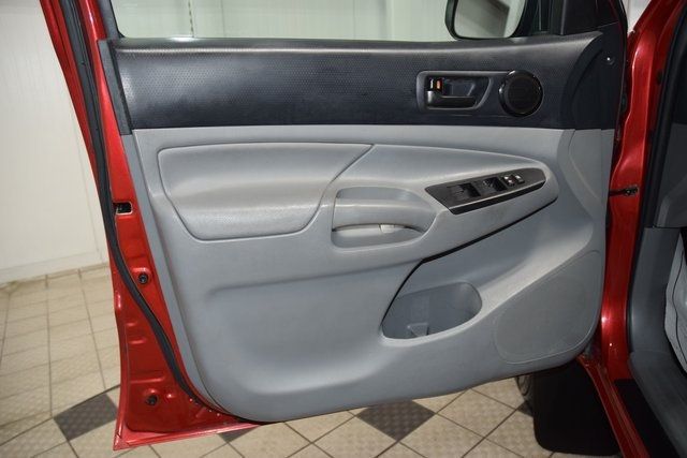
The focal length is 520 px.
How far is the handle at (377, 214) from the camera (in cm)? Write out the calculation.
Opposite edges: (333, 213), (435, 216)
Physical size ~ 19.0 cm
Size in the image = sqrt((435 - 333)**2 + (216 - 213)**2) = 102 px
Depth = focal length * physical size / size in the image = 520 * 19.0 / 102 = 96.9 cm
